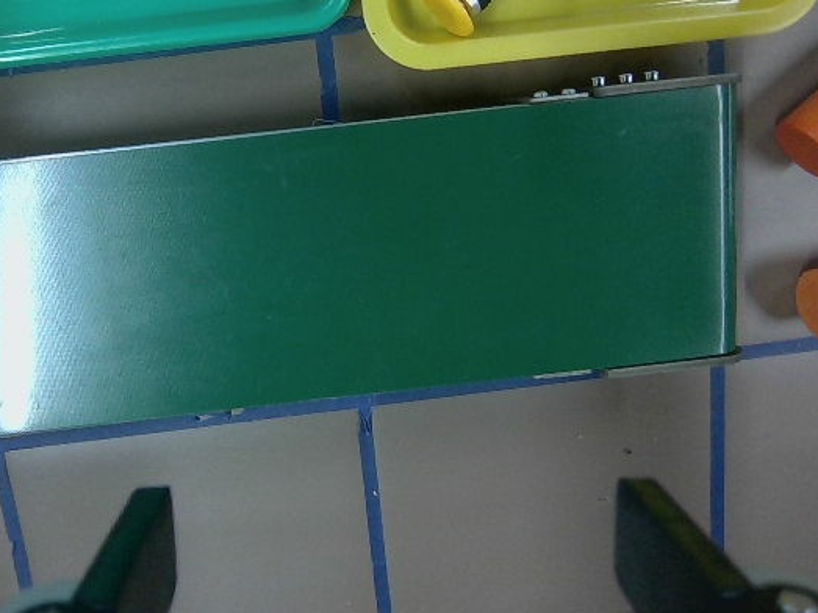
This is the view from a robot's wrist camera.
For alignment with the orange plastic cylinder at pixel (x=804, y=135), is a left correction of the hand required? no
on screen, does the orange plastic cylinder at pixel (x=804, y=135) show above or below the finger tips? above
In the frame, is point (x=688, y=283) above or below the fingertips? above
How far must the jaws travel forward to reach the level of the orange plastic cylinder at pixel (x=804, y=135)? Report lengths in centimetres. 27.4
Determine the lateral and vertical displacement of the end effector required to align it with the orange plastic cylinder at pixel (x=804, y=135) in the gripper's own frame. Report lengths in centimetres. 26.0 to the right, then 8.8 up
